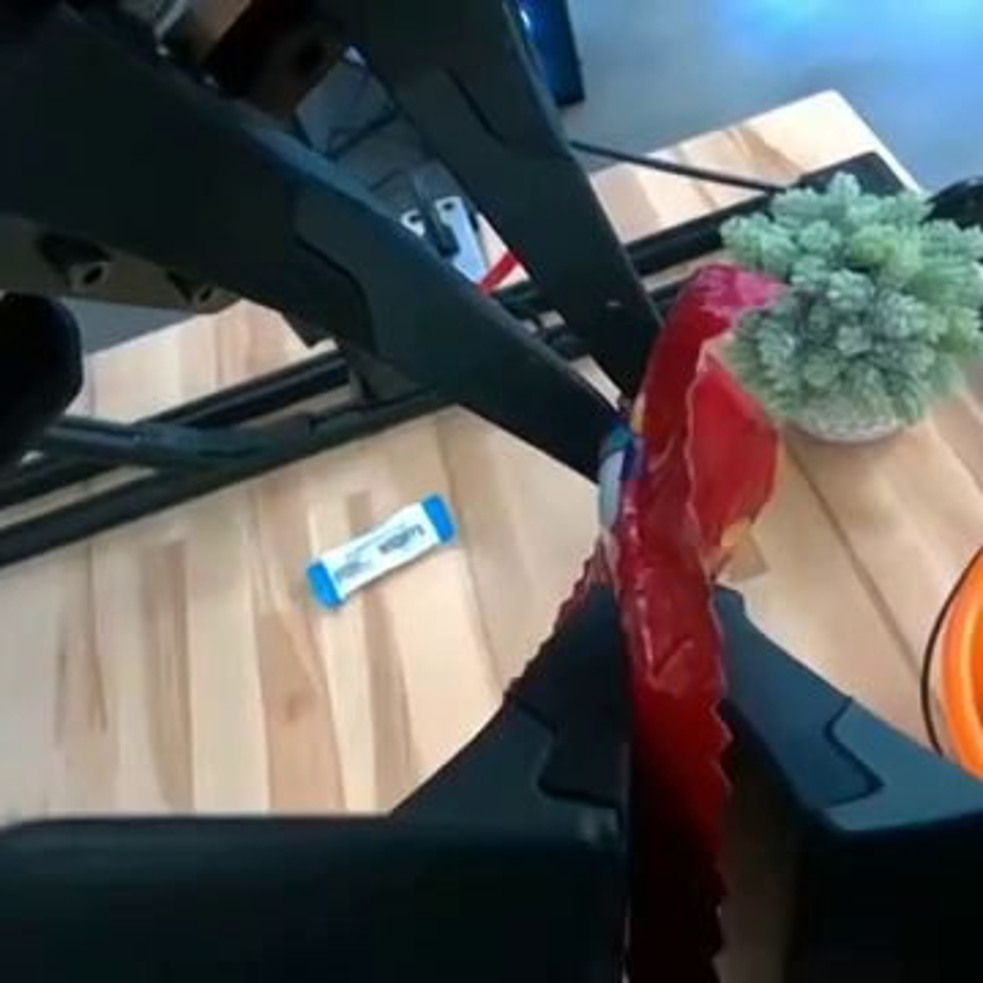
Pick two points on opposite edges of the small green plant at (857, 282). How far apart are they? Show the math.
Real span ≈ 14.5 cm
Edge pixels: (857, 178), (857, 438)
Span in the image = 438 - 178 = 260 px
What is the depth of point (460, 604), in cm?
54.2
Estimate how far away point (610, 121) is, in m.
2.227
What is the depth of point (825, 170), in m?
0.685
